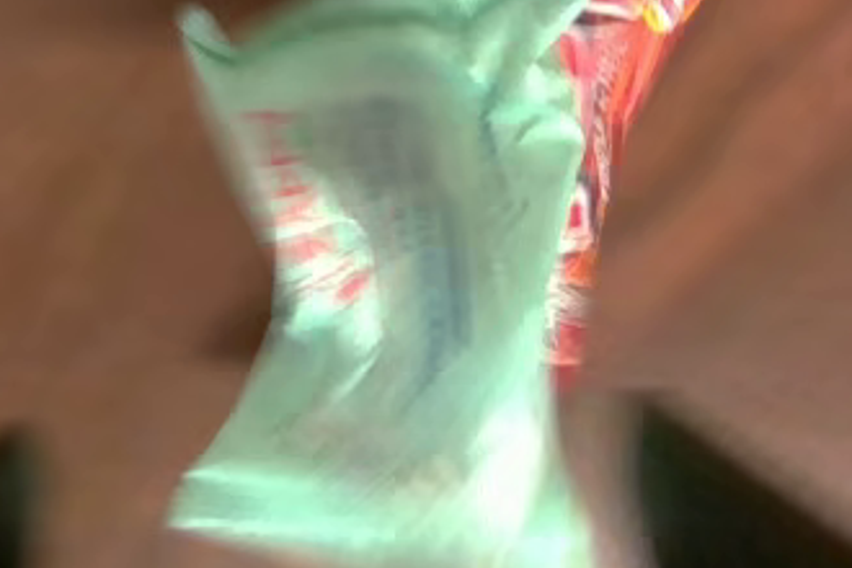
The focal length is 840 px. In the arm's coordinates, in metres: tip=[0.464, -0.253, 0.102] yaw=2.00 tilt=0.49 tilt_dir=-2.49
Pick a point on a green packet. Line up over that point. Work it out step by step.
Green packet: pixel (391, 101)
Spot straight below the gripper: (340, 382)
Offset right in the picture ≈ 0.009 m
Offset up in the picture ≈ 0.048 m
Picture right, in the arm's axes = (cos(yaw), sin(yaw)) = (cos(2.00), sin(2.00)) = (-0.416, 0.909)
Picture up, in the arm's axes = (-sin(yaw), cos(yaw)) = (-0.909, -0.416)
Move = offset right × picture right + offset up × picture up = 0.009 × (-0.416, 0.909) + 0.048 × (-0.909, -0.416) = (-0.047, -0.012) m
Target = tip + move = (0.464, -0.253) + (-0.047, -0.012) = (0.417, -0.265) m
Distance to move = √((-0.047)² + (-0.012)²) = 0.049 m
Lined up to begin with (within 0.02 m)? 0.049 ≥ 0.02, so no
